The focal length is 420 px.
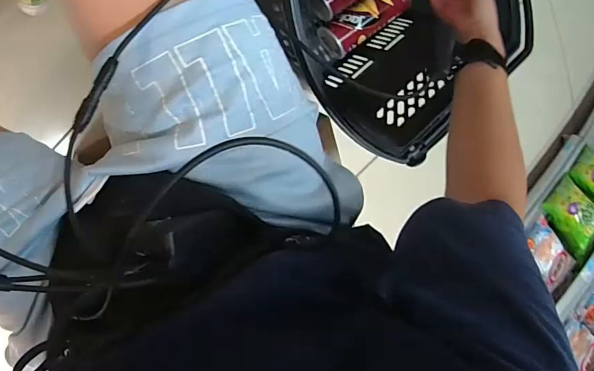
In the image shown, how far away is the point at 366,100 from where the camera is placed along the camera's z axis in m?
0.800

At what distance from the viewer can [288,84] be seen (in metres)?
0.360

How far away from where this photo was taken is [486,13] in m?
0.474

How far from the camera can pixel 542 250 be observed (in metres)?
1.449

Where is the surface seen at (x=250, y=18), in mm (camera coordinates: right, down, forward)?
(-30, -136, 327)

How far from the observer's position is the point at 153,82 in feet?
1.018

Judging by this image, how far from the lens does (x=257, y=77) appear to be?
0.329 m

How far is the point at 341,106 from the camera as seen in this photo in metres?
0.820

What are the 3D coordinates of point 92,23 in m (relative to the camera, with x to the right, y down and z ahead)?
(-0.152, -0.135, 0.291)

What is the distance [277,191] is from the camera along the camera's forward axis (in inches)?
13.97

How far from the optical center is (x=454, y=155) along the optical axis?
0.426m
